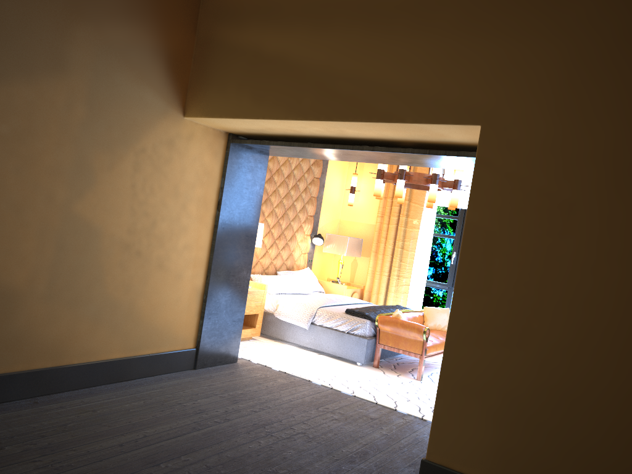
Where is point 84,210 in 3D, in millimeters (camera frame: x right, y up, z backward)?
(-1650, 274, -3907)

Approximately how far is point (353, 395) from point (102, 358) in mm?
2195

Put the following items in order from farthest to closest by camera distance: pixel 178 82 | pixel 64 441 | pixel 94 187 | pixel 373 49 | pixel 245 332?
pixel 245 332, pixel 178 82, pixel 94 187, pixel 373 49, pixel 64 441

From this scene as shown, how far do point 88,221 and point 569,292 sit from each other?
3192 mm

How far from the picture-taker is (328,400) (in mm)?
4772

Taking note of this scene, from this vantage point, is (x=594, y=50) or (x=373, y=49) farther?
(x=373, y=49)

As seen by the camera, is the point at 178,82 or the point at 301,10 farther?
the point at 178,82

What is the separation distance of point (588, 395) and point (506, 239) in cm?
91

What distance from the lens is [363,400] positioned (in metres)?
4.92

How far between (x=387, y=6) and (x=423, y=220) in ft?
16.3

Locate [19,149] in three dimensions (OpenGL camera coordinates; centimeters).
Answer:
(-188, 63, -346)

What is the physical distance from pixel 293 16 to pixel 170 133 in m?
1.35

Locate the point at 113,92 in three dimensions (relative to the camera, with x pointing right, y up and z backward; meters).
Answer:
(-1.47, 1.13, -3.96)

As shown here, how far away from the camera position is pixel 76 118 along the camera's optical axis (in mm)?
3752

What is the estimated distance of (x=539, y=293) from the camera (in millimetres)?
2981

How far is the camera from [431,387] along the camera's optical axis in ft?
18.8

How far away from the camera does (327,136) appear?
14.3 ft

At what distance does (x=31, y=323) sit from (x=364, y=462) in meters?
2.41

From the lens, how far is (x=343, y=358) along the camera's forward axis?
6.41 meters

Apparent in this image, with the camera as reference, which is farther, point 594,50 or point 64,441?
point 64,441

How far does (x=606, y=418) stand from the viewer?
2776mm

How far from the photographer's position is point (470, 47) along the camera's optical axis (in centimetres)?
327

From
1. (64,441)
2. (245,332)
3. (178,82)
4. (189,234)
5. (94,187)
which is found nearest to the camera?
(64,441)
